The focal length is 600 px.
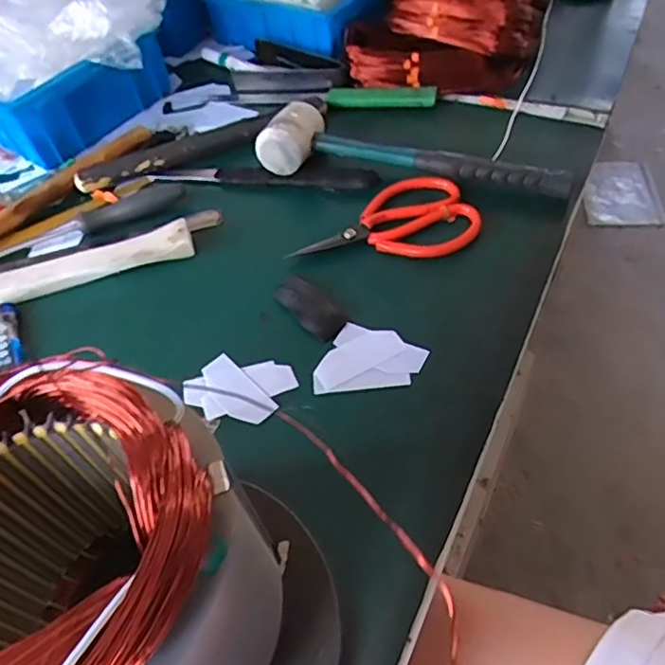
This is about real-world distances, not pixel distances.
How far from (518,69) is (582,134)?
12.1cm

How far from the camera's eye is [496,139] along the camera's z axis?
59.5 cm

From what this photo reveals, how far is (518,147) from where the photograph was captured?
23.30 inches

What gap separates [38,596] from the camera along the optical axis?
1.050 feet

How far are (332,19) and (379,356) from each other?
422 millimetres

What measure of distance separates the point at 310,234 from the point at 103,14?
0.308 m

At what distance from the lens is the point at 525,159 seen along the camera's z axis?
59.6cm

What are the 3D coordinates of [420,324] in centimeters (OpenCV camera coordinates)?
(6.9, -0.6, 46.9)

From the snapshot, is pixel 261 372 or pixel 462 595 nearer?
pixel 261 372

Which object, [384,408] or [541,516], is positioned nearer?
[384,408]

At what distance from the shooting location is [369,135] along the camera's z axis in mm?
644

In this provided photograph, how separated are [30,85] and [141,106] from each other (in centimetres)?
12.9

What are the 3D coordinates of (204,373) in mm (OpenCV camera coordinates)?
(-97, 31, 455)

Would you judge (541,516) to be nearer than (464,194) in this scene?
No

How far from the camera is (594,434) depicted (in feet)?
3.892

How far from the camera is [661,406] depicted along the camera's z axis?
1173 millimetres

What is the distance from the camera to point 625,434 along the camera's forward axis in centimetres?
117.4

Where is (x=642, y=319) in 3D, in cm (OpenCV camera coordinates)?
(64.9, -2.7, 125.6)

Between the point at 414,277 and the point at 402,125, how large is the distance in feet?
0.728

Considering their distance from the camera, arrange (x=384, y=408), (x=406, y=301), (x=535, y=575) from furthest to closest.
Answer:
(x=535, y=575) > (x=406, y=301) > (x=384, y=408)

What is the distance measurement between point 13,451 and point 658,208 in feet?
5.738

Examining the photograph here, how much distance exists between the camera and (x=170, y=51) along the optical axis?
72.4 cm

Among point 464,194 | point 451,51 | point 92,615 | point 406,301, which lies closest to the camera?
point 92,615
